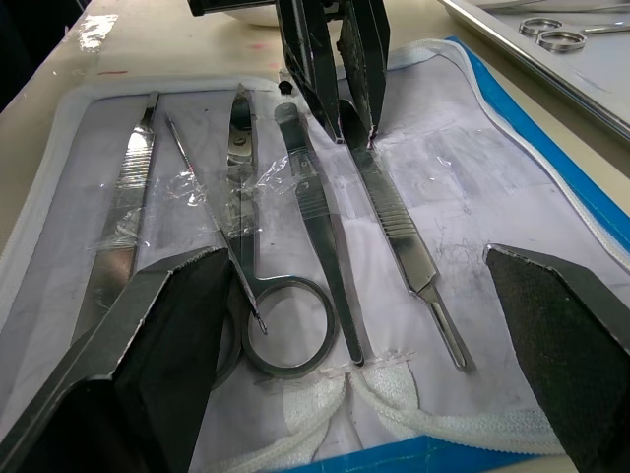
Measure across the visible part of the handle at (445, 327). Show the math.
Real span ≈ 2.2 cm
Endpoints: (425, 287), (466, 367)
Apparent span = sqrt((466 - 425)^2 + (367 - 287)^2) = 90 px
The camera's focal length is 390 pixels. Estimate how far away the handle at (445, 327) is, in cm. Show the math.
Depth = focal length * real span / apparent span = 390 * 2.2 / 90 = 9.5 cm
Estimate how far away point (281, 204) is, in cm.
12.6
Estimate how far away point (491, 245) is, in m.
0.11
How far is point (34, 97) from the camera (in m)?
0.19
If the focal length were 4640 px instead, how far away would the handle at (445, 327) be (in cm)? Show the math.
Depth = focal length * real span / apparent span = 4640 * 2.2 / 90 = 113.4 cm
